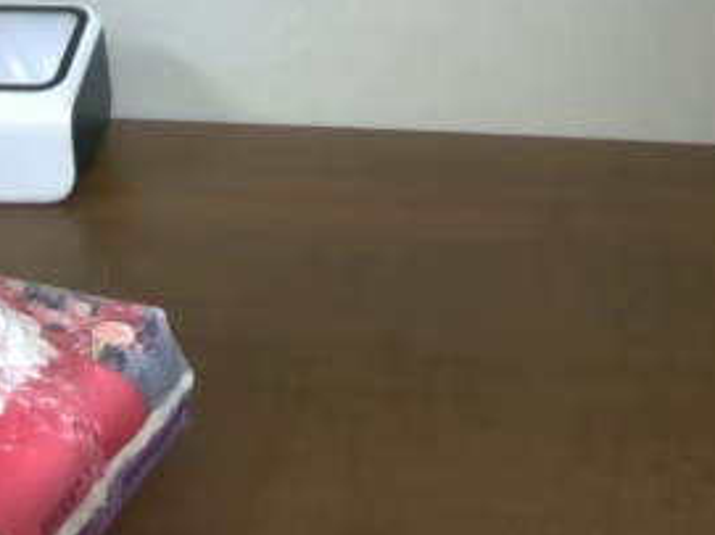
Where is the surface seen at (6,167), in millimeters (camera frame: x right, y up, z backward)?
(-205, 59, -512)

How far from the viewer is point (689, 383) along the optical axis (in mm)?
384

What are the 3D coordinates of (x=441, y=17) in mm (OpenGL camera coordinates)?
(59, 173, -583)

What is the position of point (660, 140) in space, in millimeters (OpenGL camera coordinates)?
(226, 94, -620)

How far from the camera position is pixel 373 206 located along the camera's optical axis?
1.733 ft

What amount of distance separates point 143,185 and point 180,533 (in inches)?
11.21

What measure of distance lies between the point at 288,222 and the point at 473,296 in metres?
0.13

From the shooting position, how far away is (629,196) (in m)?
0.54

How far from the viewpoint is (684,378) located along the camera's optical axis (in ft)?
1.27

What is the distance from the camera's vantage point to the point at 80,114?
1.730 ft

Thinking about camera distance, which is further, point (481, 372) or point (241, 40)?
point (241, 40)

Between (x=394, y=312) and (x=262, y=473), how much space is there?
122 mm

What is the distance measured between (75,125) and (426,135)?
24.3 centimetres

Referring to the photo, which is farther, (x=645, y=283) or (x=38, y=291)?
(x=645, y=283)

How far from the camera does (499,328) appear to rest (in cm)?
42.0

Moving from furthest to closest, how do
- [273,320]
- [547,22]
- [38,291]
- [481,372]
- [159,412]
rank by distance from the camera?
[547,22] > [273,320] > [481,372] > [38,291] > [159,412]

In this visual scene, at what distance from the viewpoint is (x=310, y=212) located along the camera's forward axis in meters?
0.52

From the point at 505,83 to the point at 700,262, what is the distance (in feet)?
0.67

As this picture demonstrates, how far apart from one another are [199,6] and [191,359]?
0.30 meters

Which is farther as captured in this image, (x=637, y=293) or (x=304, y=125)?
(x=304, y=125)

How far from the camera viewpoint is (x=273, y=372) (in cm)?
38.9

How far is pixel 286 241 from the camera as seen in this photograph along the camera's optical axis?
48.9 centimetres

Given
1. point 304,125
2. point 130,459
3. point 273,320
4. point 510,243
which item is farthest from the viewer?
point 304,125
